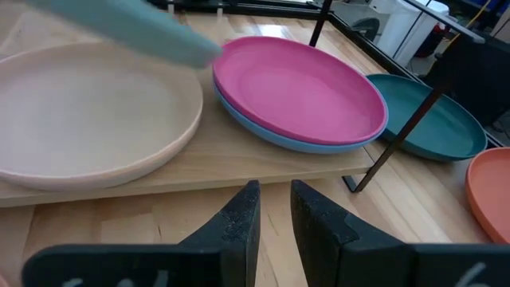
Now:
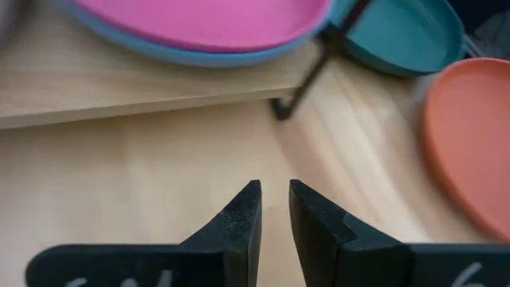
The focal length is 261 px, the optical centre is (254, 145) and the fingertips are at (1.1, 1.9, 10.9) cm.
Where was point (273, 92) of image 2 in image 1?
[352, 171]
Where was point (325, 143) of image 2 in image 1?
[391, 210]
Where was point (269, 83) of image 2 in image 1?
[349, 165]
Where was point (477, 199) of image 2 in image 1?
out of view
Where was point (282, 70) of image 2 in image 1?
[357, 158]
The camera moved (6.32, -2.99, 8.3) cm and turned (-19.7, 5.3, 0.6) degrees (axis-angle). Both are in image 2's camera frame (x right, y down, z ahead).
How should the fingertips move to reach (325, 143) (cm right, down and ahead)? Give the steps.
Match in image 1: (391, 210)
Lens distortion: small
Without the rotation = (391, 210) rotated by (19.7, -5.3, -0.6) degrees = (359, 117)
Parallax in x = 359 − 325 = 34 px
Pixels from centre = 359 − 254 = 105 px
Depth = (focal length × move right − pixels from centre × move ahead) ÷ parallax = (261 × 6.32 − 105 × 8.3) ÷ 34 = (1649.52 − 871.5) ÷ 34 = 778.02 ÷ 34 = 22.9 cm
Right of the camera = (x − centre x) × depth ÷ focal length = (325 − 254) × 22.9 ÷ 261 = 6.2 cm
Down from the camera = (y − centre y) × depth ÷ focal length = (143 − 145) × 22.9 ÷ 261 = -0.2 cm
From the fingertips = (right, down, depth) − fingertips = (6.2, -0.2, 22.9) − (1.1, 1.9, 10.9) = (5.1, -2.1, 12.0) cm
Between the fingers? no
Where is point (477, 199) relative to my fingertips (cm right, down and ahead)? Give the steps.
Match in image 1: out of view, so can't triangulate
Depth by eye ≈ 22.7 cm
Right of the camera ≈ 19.8 cm
Down from the camera ≈ 4.8 cm
From the fingertips = (right, down, depth) − fingertips = (19.8, 4.8, 22.7) − (1.1, 1.9, 10.9) = (18.7, 2.9, 11.8) cm
Between the fingers? no
